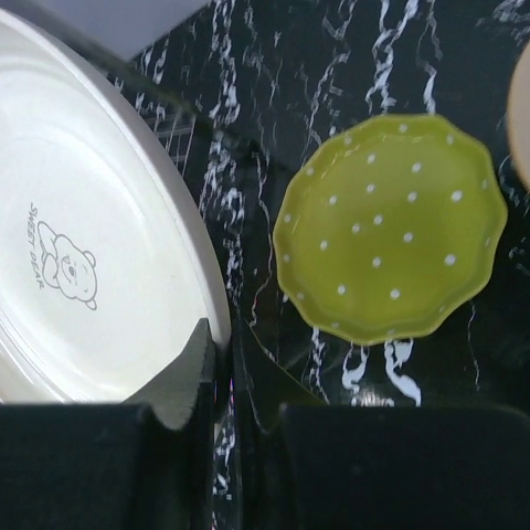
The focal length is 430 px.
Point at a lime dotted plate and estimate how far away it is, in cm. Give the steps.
Location: (393, 218)
Edges: (275, 245), (506, 209)
Size in the image = √((506 - 275)² + (245 - 209)²) = 234 px
Real size ≈ 19.3 cm
Depth = focal length · real size / size in the image = 430 · 19.3 / 234 = 35.5 cm
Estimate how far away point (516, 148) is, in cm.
28.6
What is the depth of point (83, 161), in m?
0.157
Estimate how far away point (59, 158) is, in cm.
16.3
